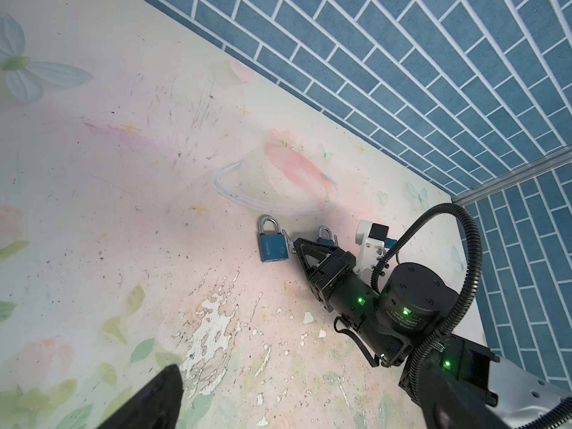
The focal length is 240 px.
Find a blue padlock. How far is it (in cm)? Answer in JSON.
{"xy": [273, 242], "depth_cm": 38.3}
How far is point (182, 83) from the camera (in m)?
0.403
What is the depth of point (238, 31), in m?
0.459
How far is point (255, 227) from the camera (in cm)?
39.1
